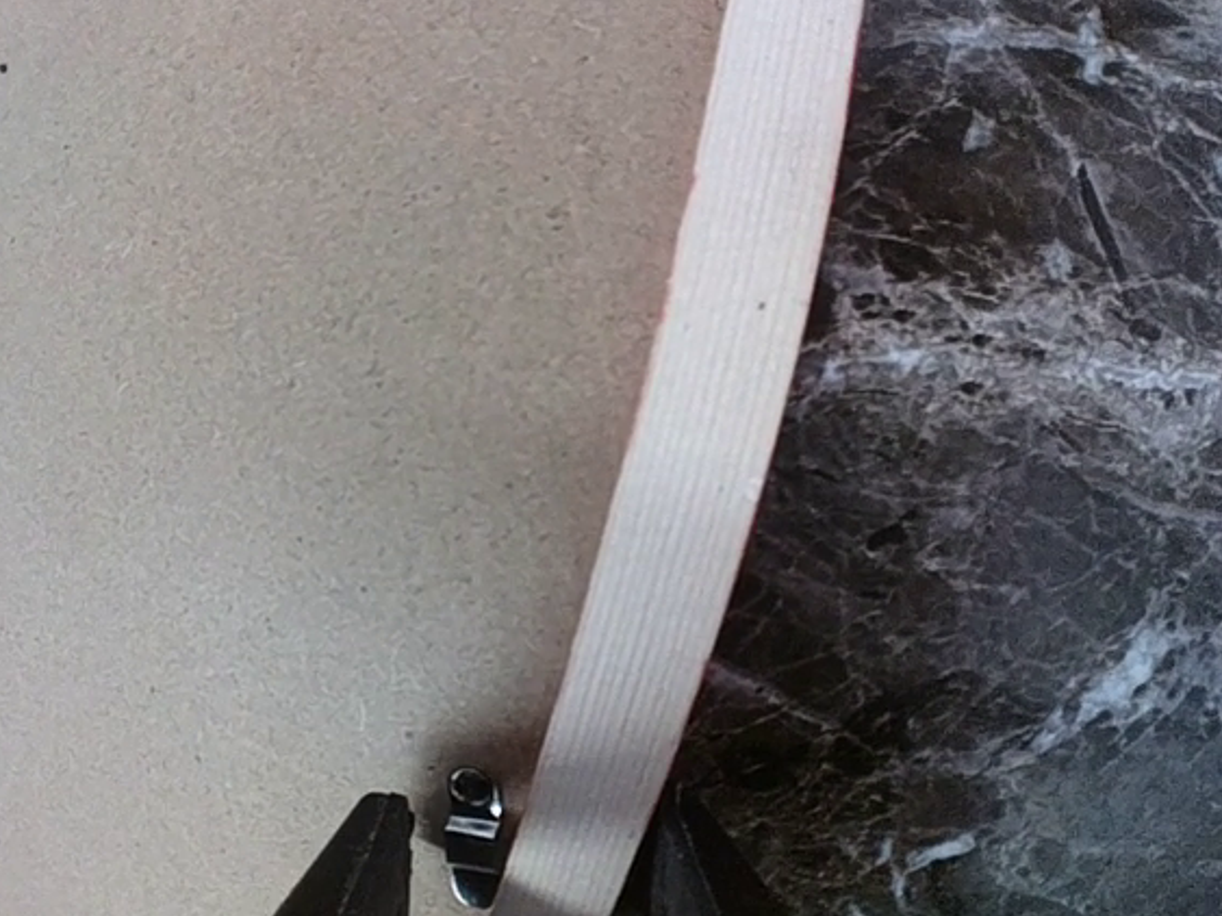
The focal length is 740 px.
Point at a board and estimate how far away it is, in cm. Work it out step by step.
Position in the image: (726, 348)
Endpoints: (632, 434), (766, 469)
Span in the image = √((766 − 632)² + (469 − 434)²) = 138 px
True span ≈ 1.6 cm
Distance from the camera = focal length × true span ÷ span in the image = 740 × 1.6 ÷ 138 = 8.6 cm
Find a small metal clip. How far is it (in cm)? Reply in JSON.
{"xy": [474, 836], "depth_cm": 10.2}
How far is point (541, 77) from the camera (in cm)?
9.4
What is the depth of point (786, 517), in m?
0.095
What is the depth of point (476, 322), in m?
0.098
